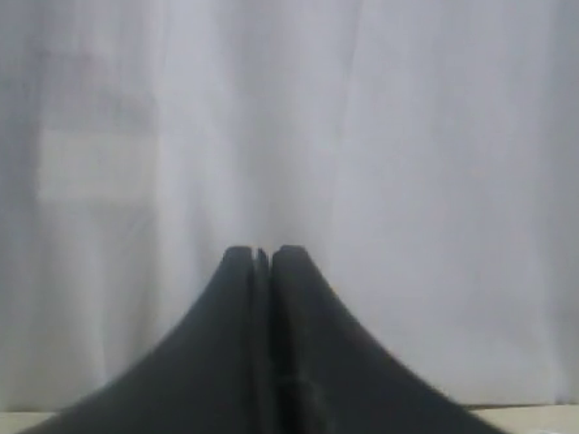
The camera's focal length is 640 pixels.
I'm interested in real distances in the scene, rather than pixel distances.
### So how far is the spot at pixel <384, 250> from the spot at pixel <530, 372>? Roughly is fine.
241 mm

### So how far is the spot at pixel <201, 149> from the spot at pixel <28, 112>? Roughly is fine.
181 mm

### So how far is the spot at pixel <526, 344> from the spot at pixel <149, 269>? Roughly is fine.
451 mm

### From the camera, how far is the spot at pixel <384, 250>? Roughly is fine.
732 mm

